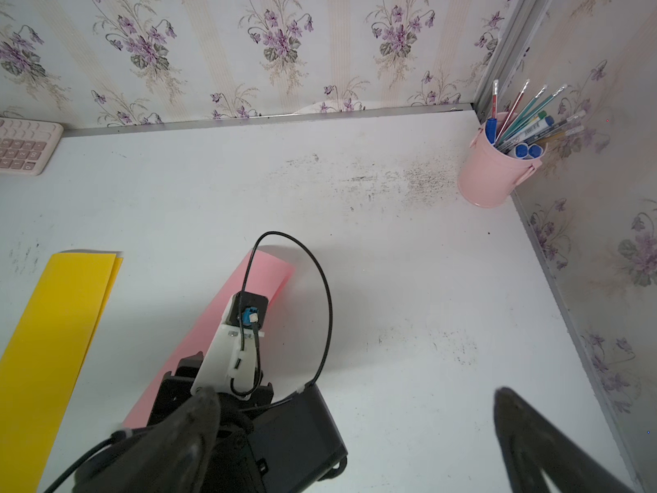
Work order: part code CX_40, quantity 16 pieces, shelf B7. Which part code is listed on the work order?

The part code listed is CX_40.

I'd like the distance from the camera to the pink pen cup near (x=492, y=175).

Somewhere near 0.424 m.

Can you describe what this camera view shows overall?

The view looks down on a white tabletop in a corner, with floral wallpaper on the walls behind it. A pink container of pens and brushes stands in the corner, and part of a keyboard, a yellow sheet and a pink sheet are also on the table. Black and white robot parts with a looping black cable are in the foreground.

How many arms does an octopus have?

Eight arms

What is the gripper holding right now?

The gripper doesn't appear to be holding anything.

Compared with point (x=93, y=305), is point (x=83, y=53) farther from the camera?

Yes.

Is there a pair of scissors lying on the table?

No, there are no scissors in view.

